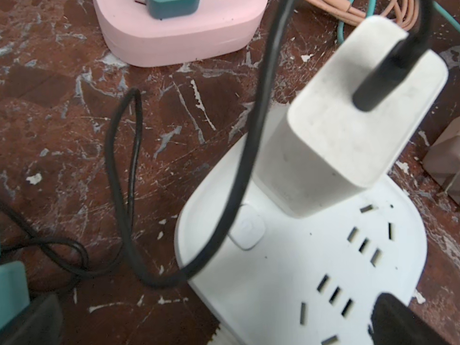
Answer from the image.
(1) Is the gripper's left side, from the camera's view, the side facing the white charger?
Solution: no
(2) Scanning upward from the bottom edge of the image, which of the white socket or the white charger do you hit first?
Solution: the white socket
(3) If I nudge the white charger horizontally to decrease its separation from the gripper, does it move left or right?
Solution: left
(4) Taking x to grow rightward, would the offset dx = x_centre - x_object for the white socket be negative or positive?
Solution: negative
